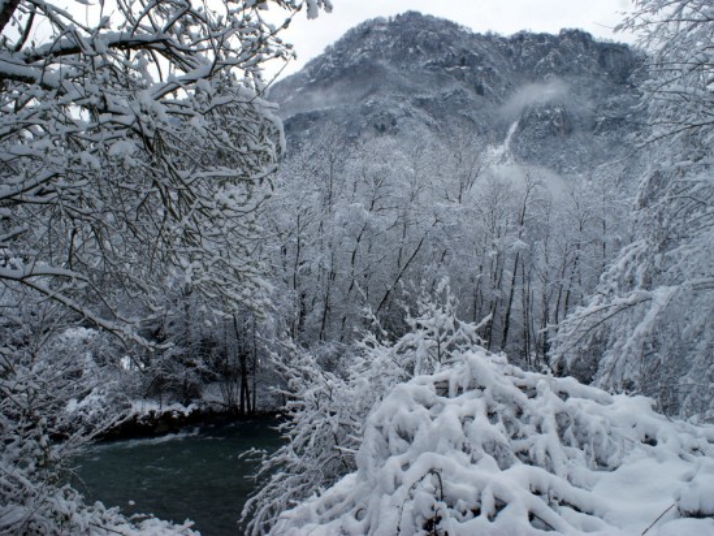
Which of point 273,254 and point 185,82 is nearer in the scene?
point 185,82

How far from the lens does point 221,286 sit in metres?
4.91

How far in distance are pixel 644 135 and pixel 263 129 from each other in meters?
5.67

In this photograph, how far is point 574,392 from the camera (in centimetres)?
349

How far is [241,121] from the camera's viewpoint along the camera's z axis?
458 centimetres

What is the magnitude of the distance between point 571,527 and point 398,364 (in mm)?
5396

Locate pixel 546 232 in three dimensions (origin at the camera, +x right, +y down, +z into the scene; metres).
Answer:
(11.62, -2.19, 30.49)

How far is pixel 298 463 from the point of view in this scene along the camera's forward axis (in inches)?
295

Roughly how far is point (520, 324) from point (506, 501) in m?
31.0

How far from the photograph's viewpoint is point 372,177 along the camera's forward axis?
976 inches

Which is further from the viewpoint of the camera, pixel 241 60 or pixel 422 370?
pixel 422 370

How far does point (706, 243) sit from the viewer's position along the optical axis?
6102 millimetres

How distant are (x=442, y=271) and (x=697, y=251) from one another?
18775mm

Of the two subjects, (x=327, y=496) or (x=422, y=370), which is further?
(x=422, y=370)

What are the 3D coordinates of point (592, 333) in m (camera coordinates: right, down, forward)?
(3.38, 0.94, 7.13)

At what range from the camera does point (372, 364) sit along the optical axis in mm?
7286

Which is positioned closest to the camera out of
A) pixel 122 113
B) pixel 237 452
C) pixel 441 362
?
pixel 122 113

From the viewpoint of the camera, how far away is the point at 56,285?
5.39 metres

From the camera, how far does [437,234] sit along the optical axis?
25.0m

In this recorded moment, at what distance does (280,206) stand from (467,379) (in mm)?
19482

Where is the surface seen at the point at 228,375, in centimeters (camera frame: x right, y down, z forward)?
(-590, 493, 2346)

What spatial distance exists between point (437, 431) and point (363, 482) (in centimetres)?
61

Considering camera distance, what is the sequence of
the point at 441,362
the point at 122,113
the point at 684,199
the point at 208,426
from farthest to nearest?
the point at 208,426 > the point at 684,199 > the point at 441,362 > the point at 122,113
